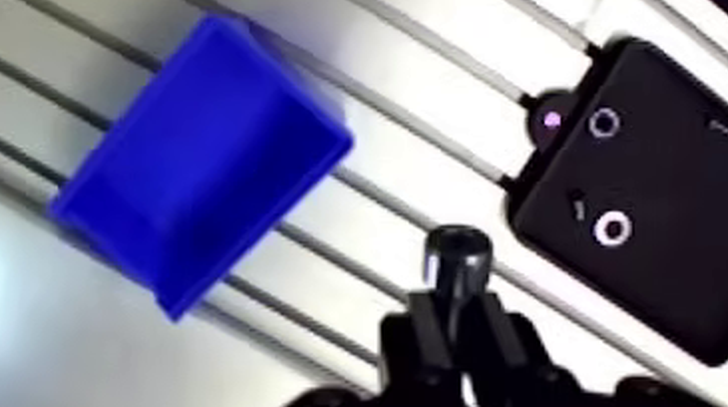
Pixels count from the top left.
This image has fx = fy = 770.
Query: how far is the point at x=453, y=88 from the bolt at x=453, y=254 in real life
Tell me briefly.
Result: That's roughly 31.0 cm.
Query: Give me the direct distance from the point at x=342, y=364 to the point at x=441, y=176. Tell me briefly.
Result: ~14.7 cm
Query: The point at x=497, y=32 from the point at x=298, y=158, distance? Tell me briefly.
Result: roughly 14.3 cm
Query: Judge whether the bolt at x=453, y=254 lies more than 30 cm away from the camera. (yes/no)
Result: No
